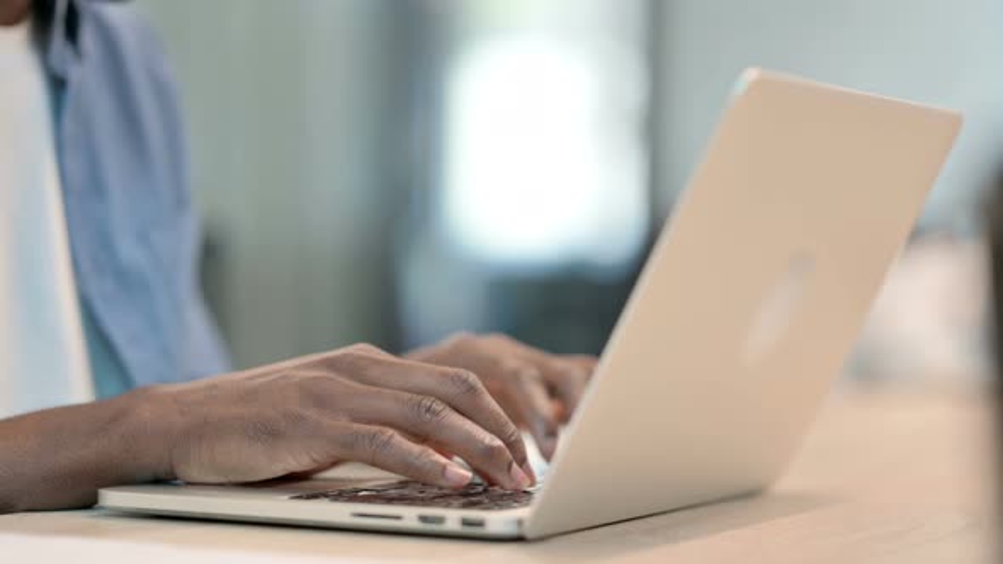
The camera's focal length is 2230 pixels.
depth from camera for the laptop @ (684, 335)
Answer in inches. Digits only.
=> 39.1
